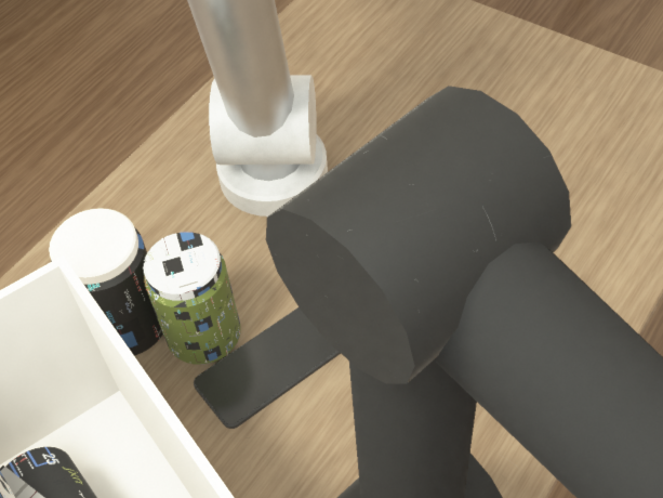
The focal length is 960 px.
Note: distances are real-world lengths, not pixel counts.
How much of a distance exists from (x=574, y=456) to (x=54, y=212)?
1.664 m

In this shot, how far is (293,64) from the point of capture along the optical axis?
126.8 centimetres

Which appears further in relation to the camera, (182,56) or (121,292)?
(182,56)

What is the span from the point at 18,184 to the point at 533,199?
5.682ft

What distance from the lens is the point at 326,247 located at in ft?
1.357

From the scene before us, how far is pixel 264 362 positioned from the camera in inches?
38.89

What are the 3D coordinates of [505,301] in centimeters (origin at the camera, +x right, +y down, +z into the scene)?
(7.7, 2.3, 42.2)

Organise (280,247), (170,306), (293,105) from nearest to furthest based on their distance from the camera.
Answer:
(280,247), (170,306), (293,105)

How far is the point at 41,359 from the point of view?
0.877 metres

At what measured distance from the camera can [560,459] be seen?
434 millimetres

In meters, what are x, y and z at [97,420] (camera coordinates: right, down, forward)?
(-0.234, 0.172, 0.965)

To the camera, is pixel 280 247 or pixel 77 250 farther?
pixel 77 250

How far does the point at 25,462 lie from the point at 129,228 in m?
0.233

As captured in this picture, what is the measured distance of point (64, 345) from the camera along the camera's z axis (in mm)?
884

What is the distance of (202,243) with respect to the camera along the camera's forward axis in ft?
3.046

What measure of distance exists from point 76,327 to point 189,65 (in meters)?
1.398

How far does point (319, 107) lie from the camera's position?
121.7 centimetres
